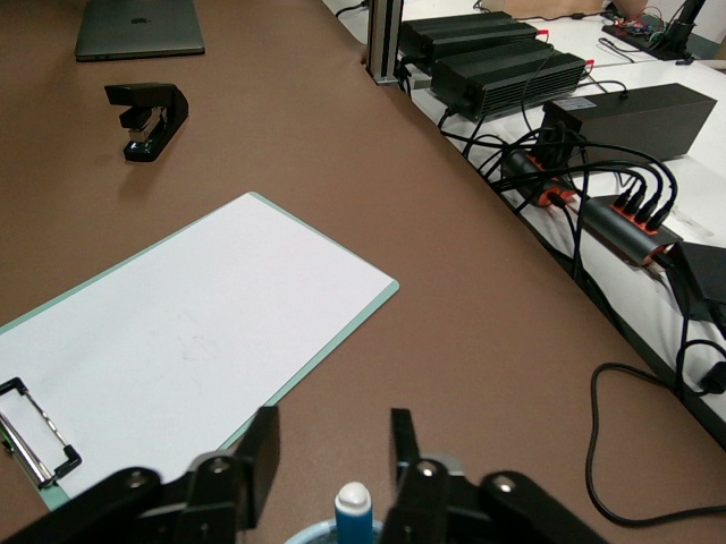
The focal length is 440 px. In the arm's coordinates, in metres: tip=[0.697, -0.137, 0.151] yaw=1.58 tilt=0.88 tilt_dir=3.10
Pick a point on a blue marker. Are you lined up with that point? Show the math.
Blue marker: pixel (353, 513)
Going straight down, the gripper lands at: (336, 536)
Error right in the image: about 0.007 m
Error up in the image: about -0.016 m (measured in the arm's xy plane; from this camera angle, the point appears above the landing spot)
Image right, in the arm's axes = (cos(yaw), sin(yaw)) = (cos(1.58), sin(1.58)) = (-0.009, 1.000)
Image up, in the arm's axes = (-sin(yaw), cos(yaw)) = (-1.000, -0.009)
Move = error right * image right + error up * image up = 0.007 * (-0.009, 1.000) + (-0.016) * (-1.000, -0.009) = (0.016, 0.007) m
Target = tip + move = (0.697, -0.137) + (0.016, 0.007) = (0.713, -0.130) m
Length of the move = sqrt(0.016^2 + 0.007^2) = 0.017 m
Lined up (within 0.02 m)? 0.017 < 0.02, so yes
